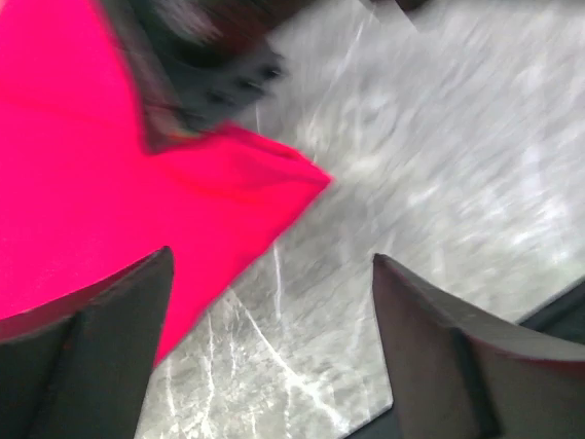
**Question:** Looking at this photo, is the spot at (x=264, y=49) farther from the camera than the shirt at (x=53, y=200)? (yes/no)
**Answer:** No.

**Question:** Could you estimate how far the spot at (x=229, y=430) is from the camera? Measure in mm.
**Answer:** Roughly 285 millimetres.

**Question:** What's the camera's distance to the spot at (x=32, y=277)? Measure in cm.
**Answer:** Roughly 24.8 centimetres.

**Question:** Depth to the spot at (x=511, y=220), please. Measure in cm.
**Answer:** Roughly 32.4 centimetres.

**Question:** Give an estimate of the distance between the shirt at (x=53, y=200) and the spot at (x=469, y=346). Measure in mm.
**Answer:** Roughly 255 millimetres.

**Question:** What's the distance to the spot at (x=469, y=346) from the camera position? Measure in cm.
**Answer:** Roughly 7.1 centimetres.

